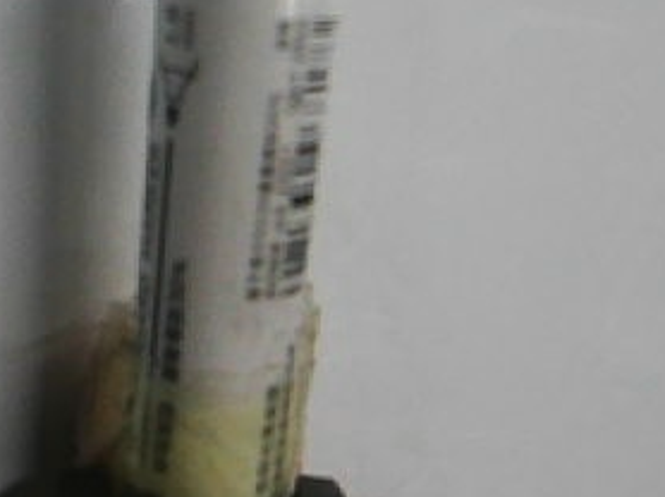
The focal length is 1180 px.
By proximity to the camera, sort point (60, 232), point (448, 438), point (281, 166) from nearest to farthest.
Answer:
point (281, 166) → point (60, 232) → point (448, 438)

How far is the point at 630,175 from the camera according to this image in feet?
0.58

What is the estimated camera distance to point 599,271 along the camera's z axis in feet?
0.58

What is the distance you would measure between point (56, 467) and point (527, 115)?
0.251ft

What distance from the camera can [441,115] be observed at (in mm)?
145

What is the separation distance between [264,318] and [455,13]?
0.206ft

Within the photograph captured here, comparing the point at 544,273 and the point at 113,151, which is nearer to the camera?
the point at 113,151

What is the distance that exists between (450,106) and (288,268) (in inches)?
2.32

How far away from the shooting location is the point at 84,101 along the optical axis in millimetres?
111

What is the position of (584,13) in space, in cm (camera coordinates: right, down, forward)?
(3.2, -3.1, 15.8)

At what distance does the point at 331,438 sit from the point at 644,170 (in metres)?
0.07

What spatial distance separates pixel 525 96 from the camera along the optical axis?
0.15m

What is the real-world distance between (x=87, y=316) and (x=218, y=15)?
43 mm

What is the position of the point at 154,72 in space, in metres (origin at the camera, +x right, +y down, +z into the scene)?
(-0.014, -0.014, 0.090)

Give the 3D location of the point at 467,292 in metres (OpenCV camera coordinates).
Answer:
(0.018, 0.006, 0.158)

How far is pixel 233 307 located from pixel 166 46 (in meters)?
0.02

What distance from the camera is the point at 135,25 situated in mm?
112

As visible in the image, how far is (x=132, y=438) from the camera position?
0.10 metres

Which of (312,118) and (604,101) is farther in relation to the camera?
(604,101)

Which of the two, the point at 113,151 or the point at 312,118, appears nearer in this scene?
the point at 312,118

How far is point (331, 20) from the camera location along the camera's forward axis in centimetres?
9.0

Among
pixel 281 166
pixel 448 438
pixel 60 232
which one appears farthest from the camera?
pixel 448 438

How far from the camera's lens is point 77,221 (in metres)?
0.11
